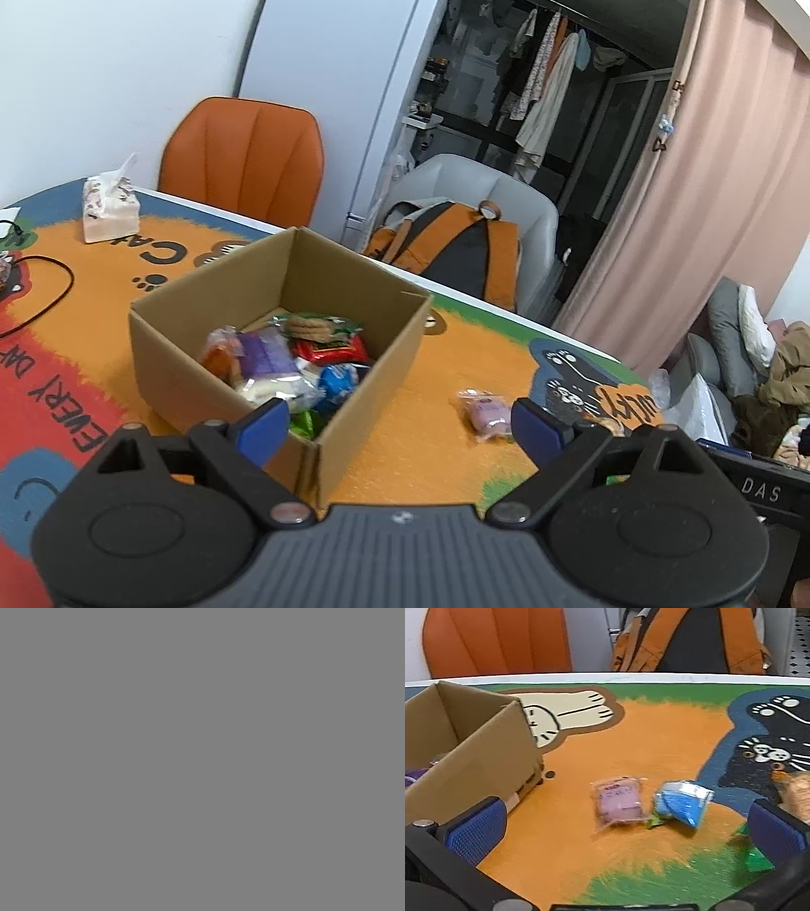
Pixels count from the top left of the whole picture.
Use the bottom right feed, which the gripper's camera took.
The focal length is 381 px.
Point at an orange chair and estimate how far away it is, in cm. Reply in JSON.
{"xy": [497, 619], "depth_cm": 115.7}
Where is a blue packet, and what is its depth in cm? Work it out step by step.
Location: (685, 802)
Edges: (655, 793), (706, 809)
Apparent span = √((706 - 655)² + (809 - 793)²) = 53 px
True span ≈ 4.6 cm
Distance = focal length × true span / apparent span = 381 × 4.6 / 53 = 33.1 cm
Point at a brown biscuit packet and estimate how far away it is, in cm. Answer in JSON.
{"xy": [809, 797], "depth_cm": 28.3}
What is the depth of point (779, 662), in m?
0.762
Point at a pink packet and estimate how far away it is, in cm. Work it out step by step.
Location: (618, 799)
Edges: (596, 807), (641, 798)
Apparent span = √((641 - 596)² + (807 - 798)²) = 46 px
True span ≈ 4.1 cm
Distance = focal length × true span / apparent span = 381 × 4.1 / 46 = 34.0 cm
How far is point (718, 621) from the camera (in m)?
0.776
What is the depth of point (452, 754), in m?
0.290
